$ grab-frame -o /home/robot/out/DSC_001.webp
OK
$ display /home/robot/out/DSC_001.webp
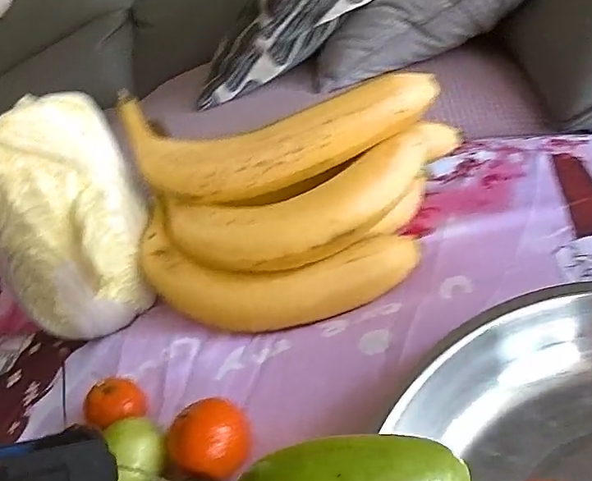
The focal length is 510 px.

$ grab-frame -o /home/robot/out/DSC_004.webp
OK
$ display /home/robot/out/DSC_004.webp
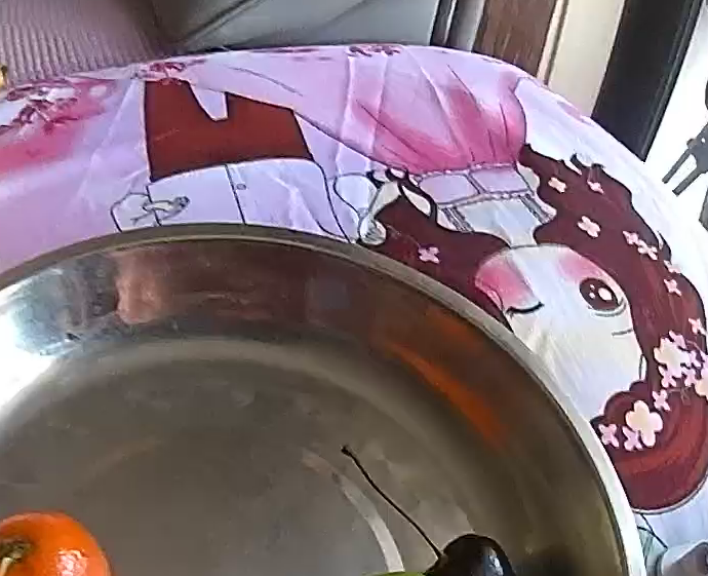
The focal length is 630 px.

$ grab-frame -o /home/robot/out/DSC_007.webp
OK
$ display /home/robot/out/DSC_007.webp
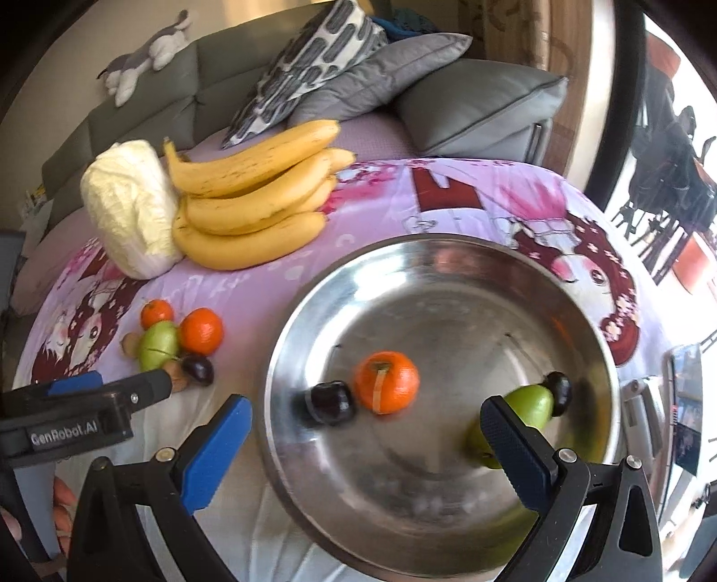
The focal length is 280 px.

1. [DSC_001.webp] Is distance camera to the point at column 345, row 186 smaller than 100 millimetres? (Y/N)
N
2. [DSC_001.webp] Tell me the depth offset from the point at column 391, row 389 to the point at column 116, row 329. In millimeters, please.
I'd say 108 millimetres.
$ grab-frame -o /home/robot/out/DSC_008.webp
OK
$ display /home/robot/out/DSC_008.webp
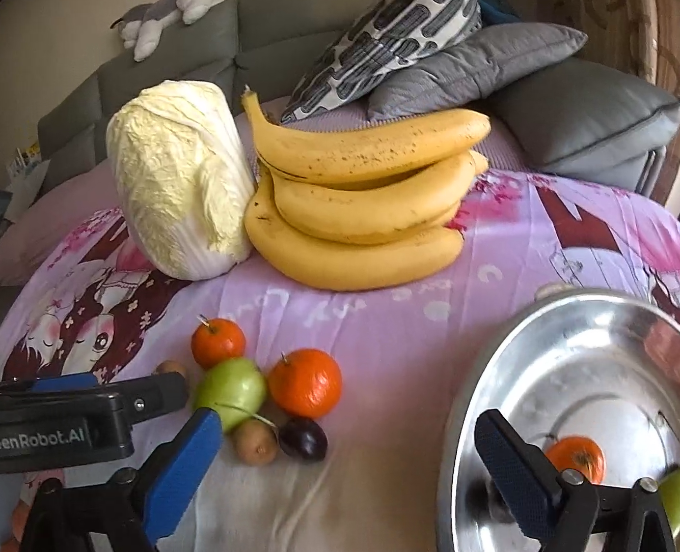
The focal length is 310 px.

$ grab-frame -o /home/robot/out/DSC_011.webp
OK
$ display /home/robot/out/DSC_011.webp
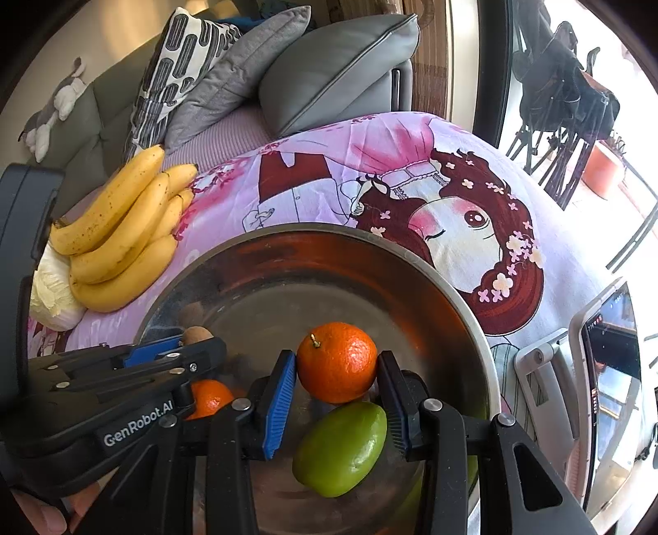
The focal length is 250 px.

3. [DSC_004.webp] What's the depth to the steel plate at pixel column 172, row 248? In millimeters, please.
205 millimetres.
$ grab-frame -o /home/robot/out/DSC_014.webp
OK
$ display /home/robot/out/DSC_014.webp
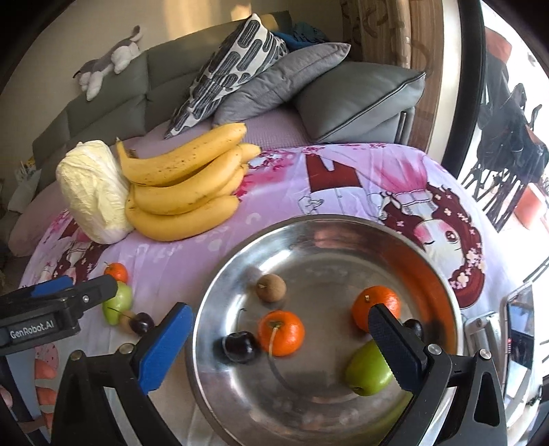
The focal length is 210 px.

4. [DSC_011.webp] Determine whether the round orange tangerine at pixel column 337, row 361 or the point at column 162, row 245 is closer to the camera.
The round orange tangerine at pixel column 337, row 361, it seems.
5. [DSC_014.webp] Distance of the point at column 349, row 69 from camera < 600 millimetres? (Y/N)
Y
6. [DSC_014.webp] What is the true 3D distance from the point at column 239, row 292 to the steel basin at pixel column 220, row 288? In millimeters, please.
Approximately 21 millimetres.
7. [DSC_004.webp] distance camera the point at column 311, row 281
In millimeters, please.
213 millimetres or so.
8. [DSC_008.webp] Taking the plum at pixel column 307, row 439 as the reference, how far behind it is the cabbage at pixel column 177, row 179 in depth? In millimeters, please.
36 millimetres.
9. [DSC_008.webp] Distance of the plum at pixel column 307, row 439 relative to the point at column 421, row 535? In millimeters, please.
It's about 78 millimetres.
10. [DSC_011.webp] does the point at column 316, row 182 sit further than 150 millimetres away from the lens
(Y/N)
Y
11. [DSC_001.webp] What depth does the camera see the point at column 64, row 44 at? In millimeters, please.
About 1120 millimetres from the camera.
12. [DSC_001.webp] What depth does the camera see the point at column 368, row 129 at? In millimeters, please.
281 millimetres from the camera.
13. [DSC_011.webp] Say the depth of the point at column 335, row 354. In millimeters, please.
About 108 millimetres from the camera.
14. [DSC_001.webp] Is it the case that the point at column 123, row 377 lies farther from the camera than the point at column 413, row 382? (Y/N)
Y
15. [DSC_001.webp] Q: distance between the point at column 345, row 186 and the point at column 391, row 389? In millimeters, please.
About 117 millimetres apart.
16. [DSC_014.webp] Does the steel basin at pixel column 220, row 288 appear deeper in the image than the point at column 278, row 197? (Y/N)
N
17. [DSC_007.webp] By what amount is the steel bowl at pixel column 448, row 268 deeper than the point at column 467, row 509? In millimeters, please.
The steel bowl at pixel column 448, row 268 is farther by 87 millimetres.
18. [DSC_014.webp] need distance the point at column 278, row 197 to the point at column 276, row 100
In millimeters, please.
About 351 millimetres.
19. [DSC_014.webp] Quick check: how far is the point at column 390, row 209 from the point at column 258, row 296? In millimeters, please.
204 millimetres or so.
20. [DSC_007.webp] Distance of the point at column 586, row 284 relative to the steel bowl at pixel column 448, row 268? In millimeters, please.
Just about 147 millimetres.
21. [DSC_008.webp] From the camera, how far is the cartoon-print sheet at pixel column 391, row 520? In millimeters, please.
Roughly 117 millimetres from the viewpoint.
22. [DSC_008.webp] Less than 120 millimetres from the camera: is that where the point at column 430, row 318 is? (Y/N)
N
